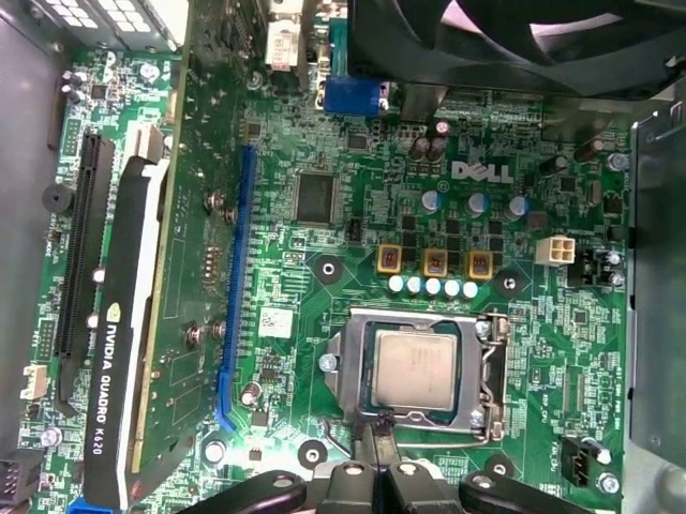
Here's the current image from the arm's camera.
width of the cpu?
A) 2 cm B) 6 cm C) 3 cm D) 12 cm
C
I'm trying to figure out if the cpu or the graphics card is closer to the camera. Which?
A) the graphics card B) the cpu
A
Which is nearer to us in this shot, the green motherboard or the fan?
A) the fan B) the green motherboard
A
